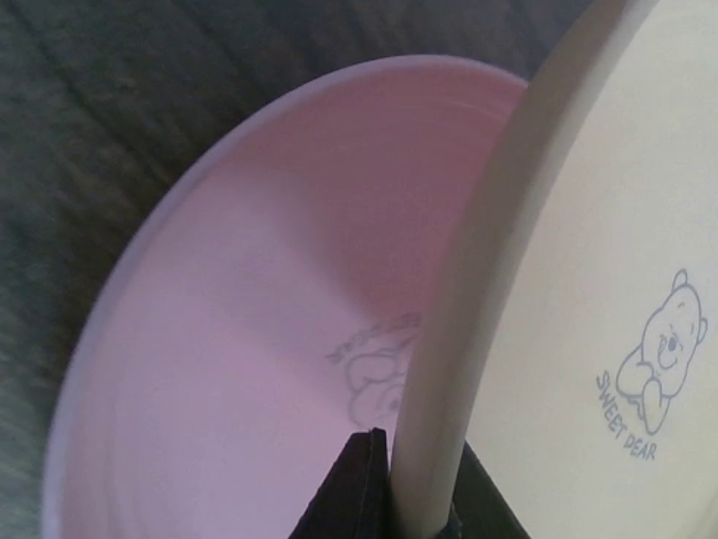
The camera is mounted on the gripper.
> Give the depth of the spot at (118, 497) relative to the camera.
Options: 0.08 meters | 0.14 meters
0.14 meters
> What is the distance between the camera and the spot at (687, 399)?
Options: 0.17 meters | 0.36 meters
0.17 meters
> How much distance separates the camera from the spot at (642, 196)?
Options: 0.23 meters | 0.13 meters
0.13 meters
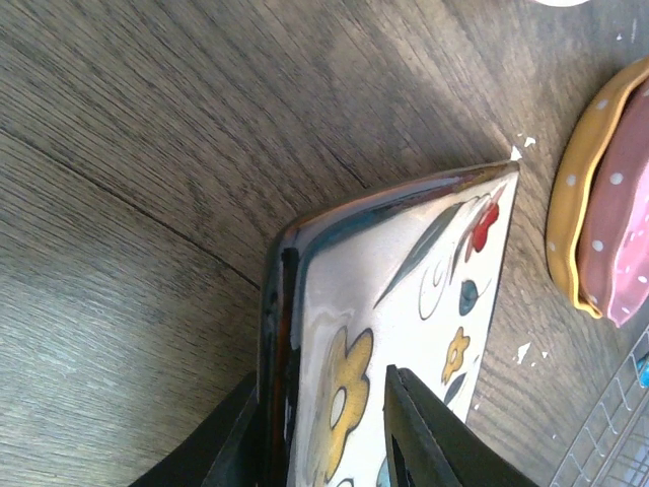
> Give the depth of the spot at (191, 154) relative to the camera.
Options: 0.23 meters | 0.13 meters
0.13 meters
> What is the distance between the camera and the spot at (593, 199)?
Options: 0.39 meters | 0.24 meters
0.24 meters
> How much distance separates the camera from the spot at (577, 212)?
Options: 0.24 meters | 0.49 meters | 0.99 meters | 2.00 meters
0.24 meters
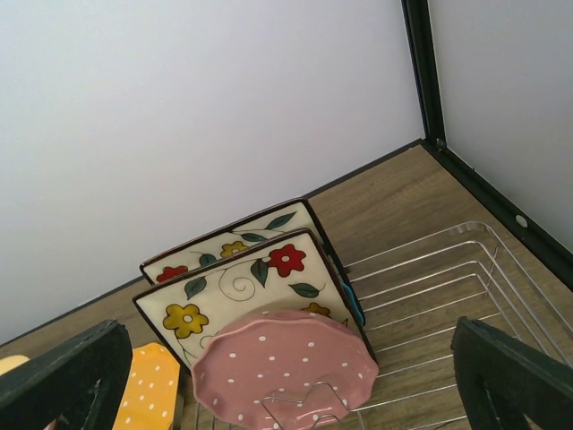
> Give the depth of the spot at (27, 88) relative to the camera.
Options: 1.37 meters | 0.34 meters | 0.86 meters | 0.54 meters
0.54 meters
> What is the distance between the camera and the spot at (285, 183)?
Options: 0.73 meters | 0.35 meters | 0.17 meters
0.73 meters
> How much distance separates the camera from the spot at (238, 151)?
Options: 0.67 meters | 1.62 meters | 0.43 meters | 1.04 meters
0.67 meters
